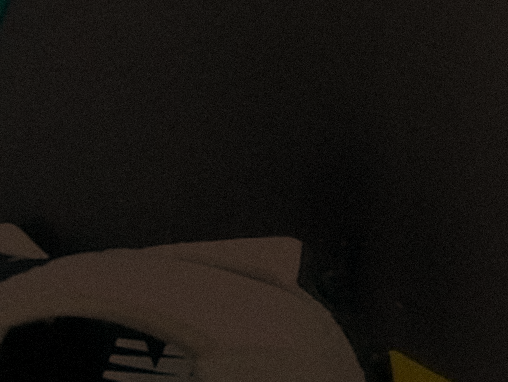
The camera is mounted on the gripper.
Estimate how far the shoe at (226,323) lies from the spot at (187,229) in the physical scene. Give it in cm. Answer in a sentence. The actual distance between the spot at (187,229) and the shoe at (226,323) is close to 10.9 cm.
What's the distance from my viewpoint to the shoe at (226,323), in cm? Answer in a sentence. In this image, the depth of the shoe at (226,323) is roughly 7.8 cm.
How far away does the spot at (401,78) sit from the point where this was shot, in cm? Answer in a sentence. The depth of the spot at (401,78) is 18.3 cm.
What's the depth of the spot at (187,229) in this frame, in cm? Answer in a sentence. Seen from the camera, the spot at (187,229) lies at a depth of 18.3 cm.
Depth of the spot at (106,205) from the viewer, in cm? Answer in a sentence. The image puts the spot at (106,205) at a depth of 19.1 cm.
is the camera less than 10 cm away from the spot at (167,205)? No.
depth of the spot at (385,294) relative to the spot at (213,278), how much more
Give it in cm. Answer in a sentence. Subtracting the depth of the spot at (213,278) from that of the spot at (385,294) gives 7.8 cm.
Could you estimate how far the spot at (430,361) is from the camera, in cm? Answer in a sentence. The spot at (430,361) sits 15.9 cm from the camera.
